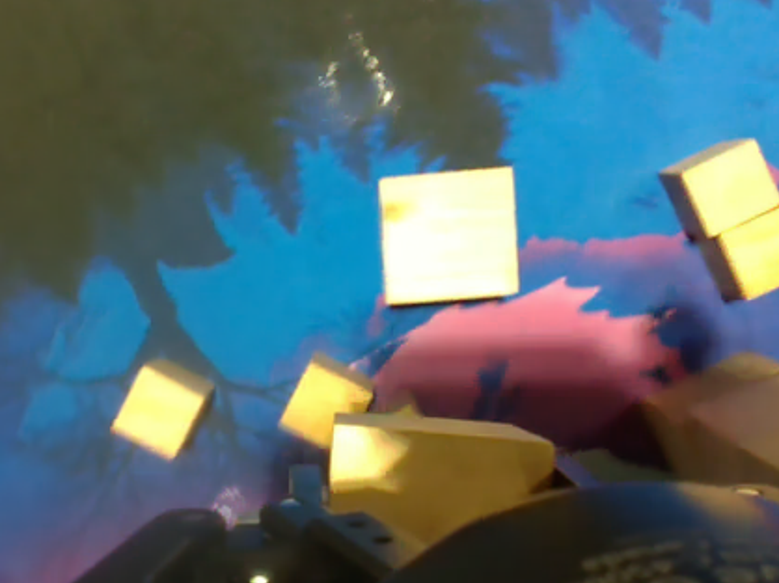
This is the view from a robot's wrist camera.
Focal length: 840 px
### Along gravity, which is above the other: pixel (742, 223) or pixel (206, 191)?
pixel (742, 223)

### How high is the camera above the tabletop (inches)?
14.9 inches

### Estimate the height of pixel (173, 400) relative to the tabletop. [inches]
1.2 inches

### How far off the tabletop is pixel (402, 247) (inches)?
1.9 inches

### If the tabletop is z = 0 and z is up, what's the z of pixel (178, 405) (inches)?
1.2 inches

